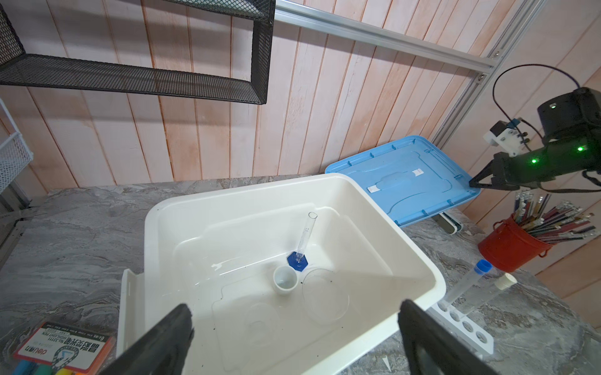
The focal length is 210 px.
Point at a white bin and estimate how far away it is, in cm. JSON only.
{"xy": [228, 194], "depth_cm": 30.5}
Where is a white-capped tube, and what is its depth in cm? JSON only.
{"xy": [505, 281], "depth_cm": 30.6}
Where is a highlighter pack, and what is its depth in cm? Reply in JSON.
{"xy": [65, 347], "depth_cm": 26.8}
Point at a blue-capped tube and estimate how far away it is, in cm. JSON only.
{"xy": [483, 266], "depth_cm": 31.4}
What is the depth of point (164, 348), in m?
0.074
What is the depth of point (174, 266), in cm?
28.7
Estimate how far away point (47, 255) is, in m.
0.357
